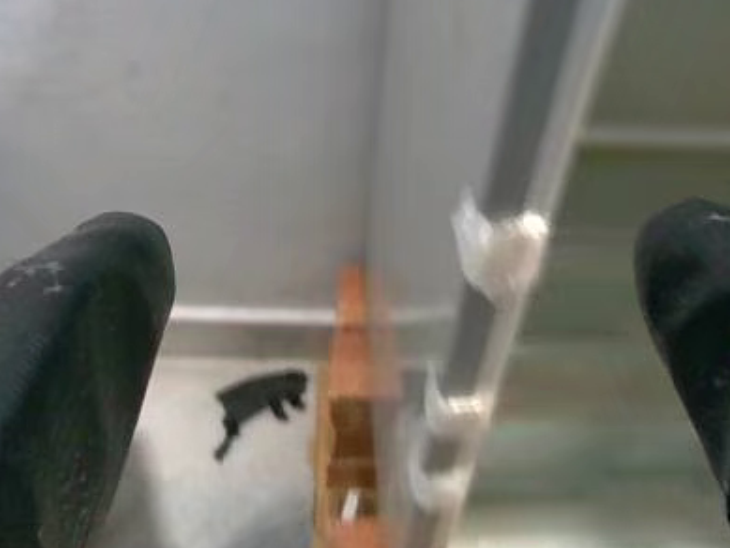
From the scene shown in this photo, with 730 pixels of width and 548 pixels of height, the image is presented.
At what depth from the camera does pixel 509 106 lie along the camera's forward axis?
0.276 metres

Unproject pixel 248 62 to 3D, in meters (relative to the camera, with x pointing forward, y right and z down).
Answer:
(0.736, -0.116, -0.209)

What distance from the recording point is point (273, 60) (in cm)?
73.5

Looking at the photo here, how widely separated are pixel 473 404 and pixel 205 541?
22.14 inches

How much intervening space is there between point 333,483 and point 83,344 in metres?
0.854

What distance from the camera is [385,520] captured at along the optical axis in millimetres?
682

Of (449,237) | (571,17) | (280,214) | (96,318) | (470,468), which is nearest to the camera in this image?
(96,318)

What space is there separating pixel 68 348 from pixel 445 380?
1.124 ft

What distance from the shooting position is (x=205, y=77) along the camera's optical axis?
74.6cm

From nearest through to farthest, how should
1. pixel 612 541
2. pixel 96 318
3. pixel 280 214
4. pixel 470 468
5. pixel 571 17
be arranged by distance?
pixel 96 318 < pixel 571 17 < pixel 470 468 < pixel 612 541 < pixel 280 214

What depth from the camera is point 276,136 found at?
2.624ft

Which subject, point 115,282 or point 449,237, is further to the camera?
point 449,237

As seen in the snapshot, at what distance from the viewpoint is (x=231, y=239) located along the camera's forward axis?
899 millimetres

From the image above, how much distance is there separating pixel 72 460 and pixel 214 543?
85.8 centimetres

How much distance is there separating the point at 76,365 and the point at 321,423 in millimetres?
873

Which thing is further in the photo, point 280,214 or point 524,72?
point 280,214

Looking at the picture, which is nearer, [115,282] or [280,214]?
[115,282]

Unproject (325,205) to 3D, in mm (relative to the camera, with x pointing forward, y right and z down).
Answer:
(869, -46, -79)

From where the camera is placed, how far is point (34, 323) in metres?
0.067

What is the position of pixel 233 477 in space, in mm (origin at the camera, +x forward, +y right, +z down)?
(914, -155, 239)

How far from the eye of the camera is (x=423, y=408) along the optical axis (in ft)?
1.476

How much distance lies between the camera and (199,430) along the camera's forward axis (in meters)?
0.948

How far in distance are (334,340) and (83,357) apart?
2.539 ft
